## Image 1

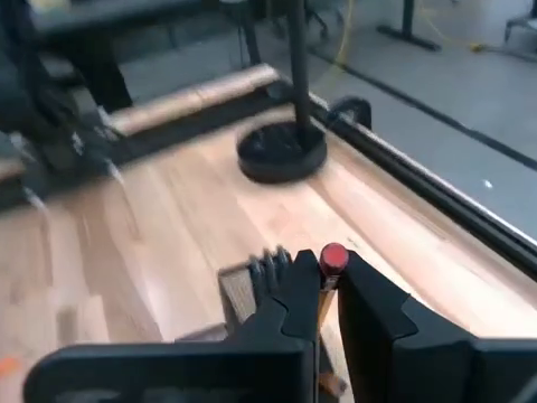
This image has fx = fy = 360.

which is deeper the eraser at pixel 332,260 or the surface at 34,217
the surface at 34,217
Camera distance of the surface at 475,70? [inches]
94.1 inches
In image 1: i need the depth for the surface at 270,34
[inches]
133.2 inches
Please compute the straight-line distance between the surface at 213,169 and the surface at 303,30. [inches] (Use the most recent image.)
8.6 inches
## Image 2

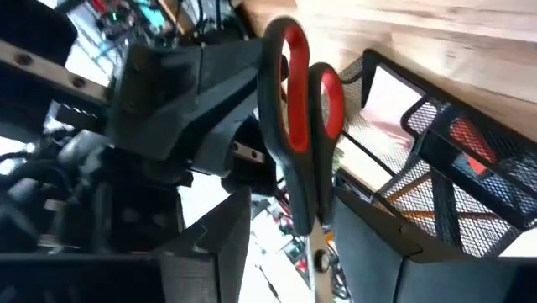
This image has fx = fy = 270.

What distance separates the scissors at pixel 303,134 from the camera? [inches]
5.0 inches
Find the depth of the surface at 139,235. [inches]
5.7 inches
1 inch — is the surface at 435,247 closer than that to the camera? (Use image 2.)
no
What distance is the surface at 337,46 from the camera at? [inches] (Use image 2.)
13.2 inches
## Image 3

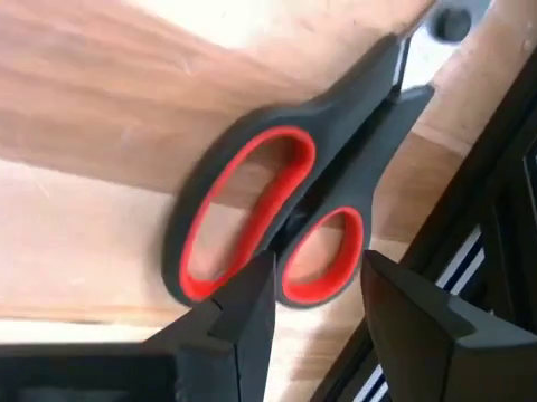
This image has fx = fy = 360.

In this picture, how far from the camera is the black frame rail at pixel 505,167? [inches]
5.3 inches
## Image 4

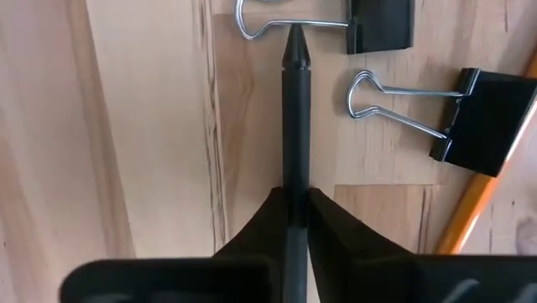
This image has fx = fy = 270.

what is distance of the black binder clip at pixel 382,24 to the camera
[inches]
3.2 inches
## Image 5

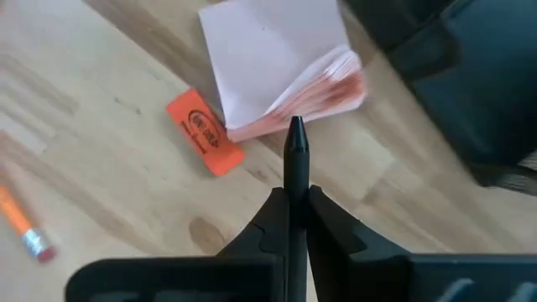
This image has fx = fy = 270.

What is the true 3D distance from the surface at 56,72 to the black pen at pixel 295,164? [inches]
5.8 inches
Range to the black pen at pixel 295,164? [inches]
3.9 inches
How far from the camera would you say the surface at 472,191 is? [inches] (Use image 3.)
5.8 inches
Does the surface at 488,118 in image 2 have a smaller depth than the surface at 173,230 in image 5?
no
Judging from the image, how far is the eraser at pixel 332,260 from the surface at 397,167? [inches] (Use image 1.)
15.2 inches
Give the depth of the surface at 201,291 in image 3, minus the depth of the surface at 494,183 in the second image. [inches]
-4.8 inches
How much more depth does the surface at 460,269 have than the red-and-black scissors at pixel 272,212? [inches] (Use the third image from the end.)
1.4 inches
